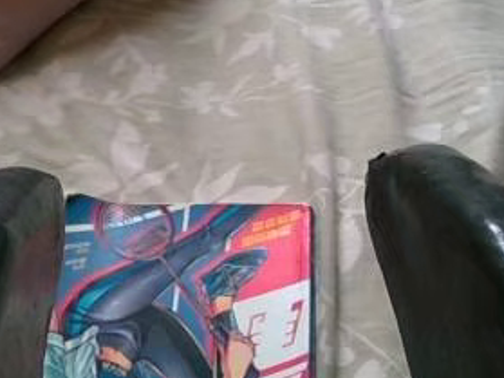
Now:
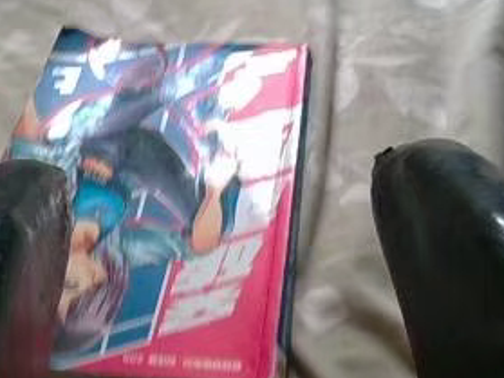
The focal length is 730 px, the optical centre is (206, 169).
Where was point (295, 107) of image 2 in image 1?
[303, 280]
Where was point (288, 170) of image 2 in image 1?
[302, 357]
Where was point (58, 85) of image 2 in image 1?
[70, 262]
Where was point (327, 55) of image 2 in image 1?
[329, 208]
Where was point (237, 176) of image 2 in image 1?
[253, 364]
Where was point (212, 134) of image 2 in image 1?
[225, 314]
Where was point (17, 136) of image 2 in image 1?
hidden
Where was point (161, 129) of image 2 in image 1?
[174, 309]
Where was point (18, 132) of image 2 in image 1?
hidden
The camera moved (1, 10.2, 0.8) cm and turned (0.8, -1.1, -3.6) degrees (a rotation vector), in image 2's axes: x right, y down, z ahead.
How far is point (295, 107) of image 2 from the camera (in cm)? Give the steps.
In image 1: (303, 280)
Lens distortion: small
With the camera's turn undone = (303, 280) rotated by (-0.8, 1.1, 3.6) degrees = (310, 297)
Disparity in y = 297 - 107 = 190 px
Pixels from centre = 297 - 169 = 128 px
Depth = (focal length * move down - pixels from centre * move ahead) / disparity = (730 * 10.2 - 128 * 0.8) / 190 = (7446 - 102.4) / 190 = 7343.6 / 190 = 38.7 cm
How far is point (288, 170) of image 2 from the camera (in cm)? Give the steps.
In image 1: (302, 357)
Lens distortion: small
With the camera's turn undone = (302, 357) rotated by (-0.8, 1.1, 3.6) degrees = (304, 375)
Disparity in y = 375 - 170 = 205 px
Pixels from centre = 375 - 169 = 206 px
Depth = (focal length * move down - pixels from centre * move ahead) / disparity = (730 * 10.2 - 206 * 0.8) / 205 = (7446 - 164.8) / 205 = 7281.2 / 205 = 35.5 cm
